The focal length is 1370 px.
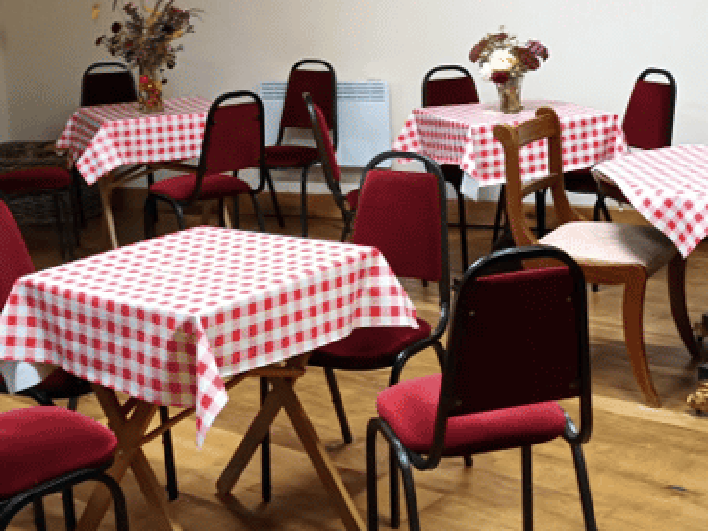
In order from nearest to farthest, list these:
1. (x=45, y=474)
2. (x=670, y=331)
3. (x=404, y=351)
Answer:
(x=45, y=474), (x=404, y=351), (x=670, y=331)

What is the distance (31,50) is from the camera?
8451 millimetres

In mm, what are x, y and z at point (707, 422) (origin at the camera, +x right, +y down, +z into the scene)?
(1064, 472, 4129)

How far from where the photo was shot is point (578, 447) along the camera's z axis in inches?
115

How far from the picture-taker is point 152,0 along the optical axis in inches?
313

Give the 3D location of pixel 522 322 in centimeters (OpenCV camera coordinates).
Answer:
(33, 11, 267)

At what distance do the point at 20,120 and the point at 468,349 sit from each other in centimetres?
648

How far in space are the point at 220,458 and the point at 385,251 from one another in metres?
0.81

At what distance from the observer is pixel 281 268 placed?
323 cm

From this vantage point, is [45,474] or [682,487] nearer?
[45,474]

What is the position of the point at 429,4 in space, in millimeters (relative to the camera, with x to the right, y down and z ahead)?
(391, -1342, 7018)

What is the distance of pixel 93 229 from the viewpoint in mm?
7528

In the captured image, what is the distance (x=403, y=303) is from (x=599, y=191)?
6.33 ft

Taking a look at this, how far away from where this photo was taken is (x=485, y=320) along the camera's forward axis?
264 cm

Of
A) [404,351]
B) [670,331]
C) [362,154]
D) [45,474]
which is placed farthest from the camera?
[362,154]

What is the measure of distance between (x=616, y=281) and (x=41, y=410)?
189cm

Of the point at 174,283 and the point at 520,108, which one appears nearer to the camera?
the point at 174,283

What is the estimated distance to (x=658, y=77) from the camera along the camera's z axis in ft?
21.3

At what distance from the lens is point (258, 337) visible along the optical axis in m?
3.03

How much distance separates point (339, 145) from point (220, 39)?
97cm

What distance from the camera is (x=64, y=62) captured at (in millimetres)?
8338

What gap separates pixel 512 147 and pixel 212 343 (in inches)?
67.4

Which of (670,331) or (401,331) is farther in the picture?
(670,331)
